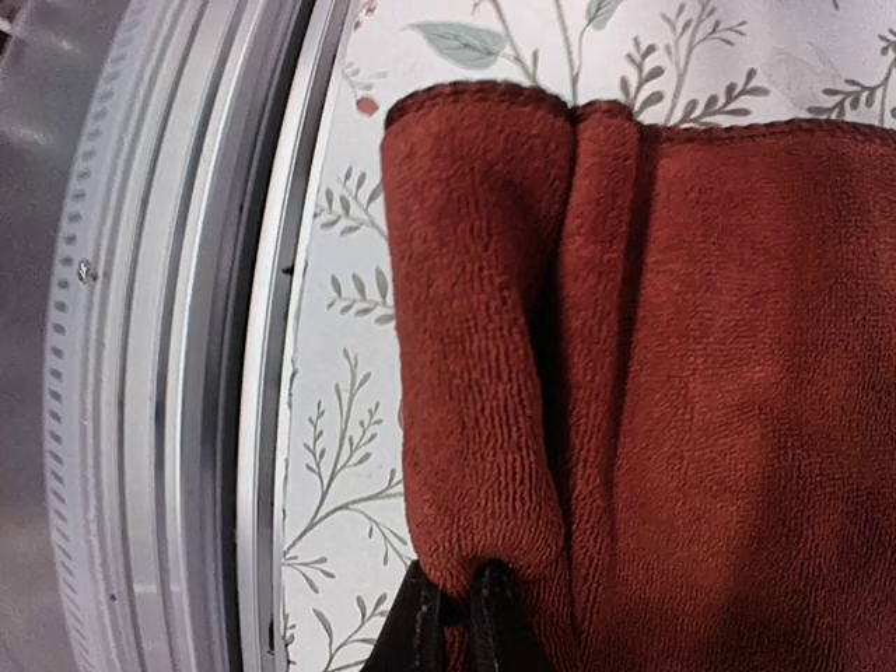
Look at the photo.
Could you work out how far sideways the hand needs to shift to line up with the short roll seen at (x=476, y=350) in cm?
right by 0.3 centimeters
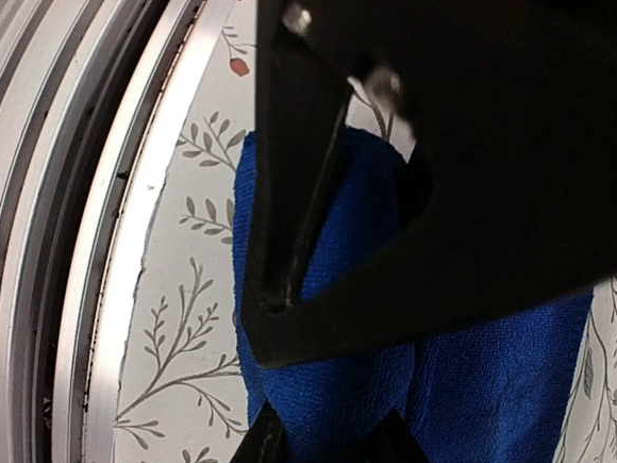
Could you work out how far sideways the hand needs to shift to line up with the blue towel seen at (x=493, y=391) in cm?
right by 6.4 centimeters
